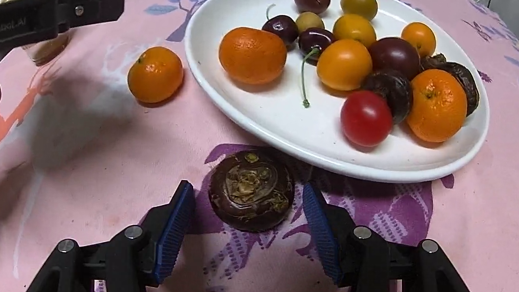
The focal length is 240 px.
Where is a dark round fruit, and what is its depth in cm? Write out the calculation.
Pixel: (252, 197)
Edge pixels: (210, 182), (294, 196)
Apparent size = √((294 - 210)² + (196 - 182)²) = 85 px
Real size ≈ 4.0 cm
Distance from the camera = focal length × real size / apparent size = 240 × 4.0 / 85 = 11.3 cm
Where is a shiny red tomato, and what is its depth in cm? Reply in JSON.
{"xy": [366, 118], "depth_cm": 11.5}
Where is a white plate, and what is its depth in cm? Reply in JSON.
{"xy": [456, 155], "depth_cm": 9.9}
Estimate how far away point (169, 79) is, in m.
0.159
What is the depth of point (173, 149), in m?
0.144
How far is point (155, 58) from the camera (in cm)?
15.6
